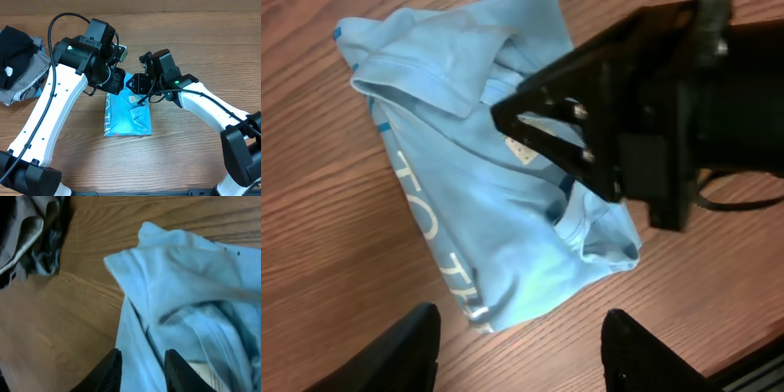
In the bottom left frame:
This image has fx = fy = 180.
| the point at (209, 223) z distance from camera (mm) | 174 |
| the point at (124, 245) depth value (mm) | 257 |
| farther item, the point at (59, 206) vs the point at (98, 373) | point at (59, 206) |
| the point at (130, 239) compared to the point at (231, 369), nearer | point at (231, 369) |
| range to the point at (61, 251) (mm) | 389 |
| 3D distance between the point at (209, 223) and the point at (231, 369) (mm) | 137 |
